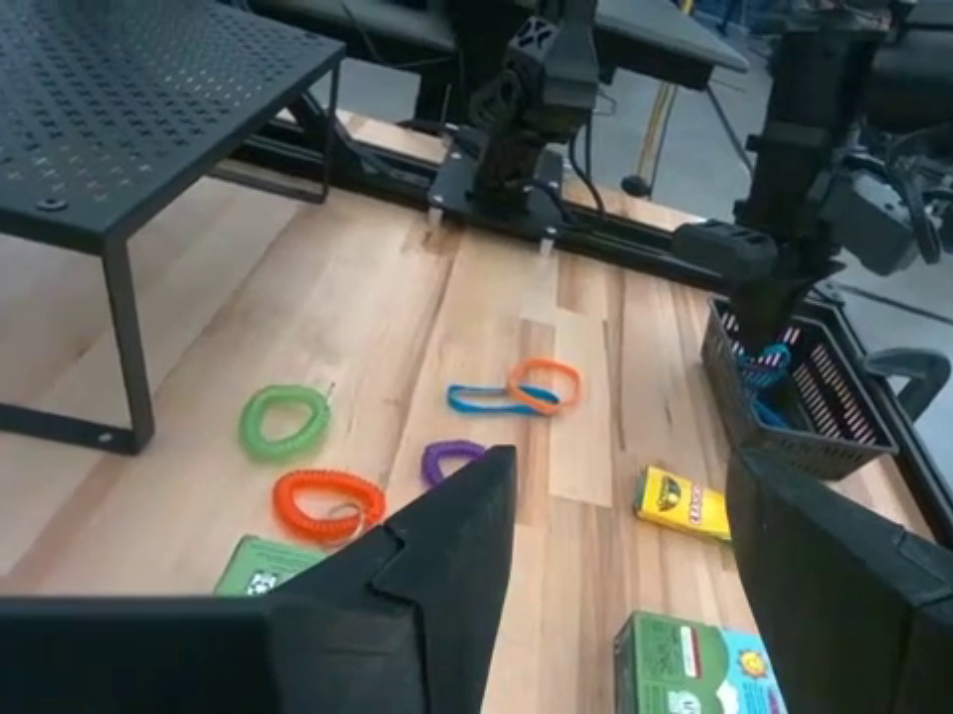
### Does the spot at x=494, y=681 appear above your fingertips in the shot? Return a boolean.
False.

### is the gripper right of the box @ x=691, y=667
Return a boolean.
False

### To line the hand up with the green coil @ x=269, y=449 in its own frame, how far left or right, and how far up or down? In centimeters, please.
You'd move 17.8 centimeters left and 11.2 centimeters down.

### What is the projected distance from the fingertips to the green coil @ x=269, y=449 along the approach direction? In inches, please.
It's 8.4 inches.

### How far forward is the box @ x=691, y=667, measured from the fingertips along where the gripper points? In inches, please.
About 5.3 inches along the axis.

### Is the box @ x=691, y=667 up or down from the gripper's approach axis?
You'd move down.

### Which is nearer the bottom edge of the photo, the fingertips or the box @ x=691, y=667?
The box @ x=691, y=667 is nearer the bottom of the photo than the fingertips.

